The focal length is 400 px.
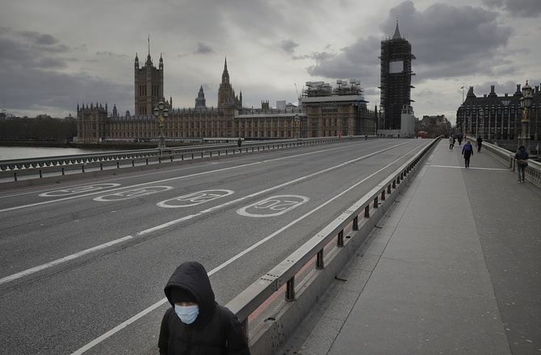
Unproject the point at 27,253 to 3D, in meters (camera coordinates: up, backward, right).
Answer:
(-1.54, -8.02, -4.91)

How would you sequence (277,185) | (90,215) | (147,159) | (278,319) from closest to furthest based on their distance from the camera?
(278,319), (90,215), (277,185), (147,159)

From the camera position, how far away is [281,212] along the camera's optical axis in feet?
39.4

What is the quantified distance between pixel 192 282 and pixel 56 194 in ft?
50.2

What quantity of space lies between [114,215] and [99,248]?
338 centimetres

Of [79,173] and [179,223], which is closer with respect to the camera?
[179,223]

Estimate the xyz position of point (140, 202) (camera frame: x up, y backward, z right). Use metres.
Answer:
(-0.84, -13.59, -4.43)

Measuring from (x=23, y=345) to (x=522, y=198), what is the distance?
14905mm

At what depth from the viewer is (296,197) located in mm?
14758

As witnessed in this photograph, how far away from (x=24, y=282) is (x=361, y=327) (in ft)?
17.7

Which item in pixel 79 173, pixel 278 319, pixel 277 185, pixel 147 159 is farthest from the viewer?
pixel 147 159

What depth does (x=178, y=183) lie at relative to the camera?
60.8ft

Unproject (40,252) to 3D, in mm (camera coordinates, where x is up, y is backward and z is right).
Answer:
(-1525, -8109, -4689)

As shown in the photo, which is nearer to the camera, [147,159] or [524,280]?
[524,280]

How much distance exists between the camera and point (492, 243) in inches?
331

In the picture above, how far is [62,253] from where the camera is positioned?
7996 mm

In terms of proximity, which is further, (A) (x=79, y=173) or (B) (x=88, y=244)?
(A) (x=79, y=173)

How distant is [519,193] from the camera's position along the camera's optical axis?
15.1 meters

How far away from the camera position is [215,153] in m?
41.8

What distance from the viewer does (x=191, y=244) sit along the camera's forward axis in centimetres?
864

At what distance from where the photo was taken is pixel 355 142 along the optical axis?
2928 inches

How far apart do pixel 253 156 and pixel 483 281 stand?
32376mm

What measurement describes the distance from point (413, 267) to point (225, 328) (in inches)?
197
